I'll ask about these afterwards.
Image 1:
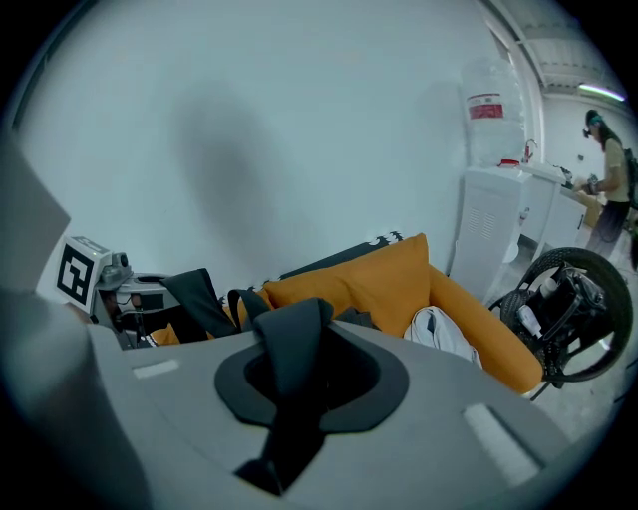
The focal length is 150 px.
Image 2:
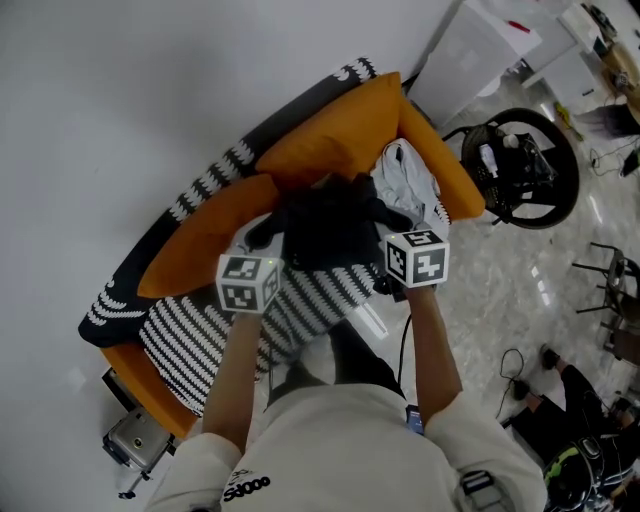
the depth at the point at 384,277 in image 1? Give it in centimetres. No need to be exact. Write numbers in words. forty-two centimetres
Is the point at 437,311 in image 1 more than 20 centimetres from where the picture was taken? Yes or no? yes
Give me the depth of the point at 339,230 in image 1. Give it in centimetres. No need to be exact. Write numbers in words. fifty-three centimetres
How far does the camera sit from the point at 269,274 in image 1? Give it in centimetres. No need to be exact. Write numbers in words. fifty-four centimetres
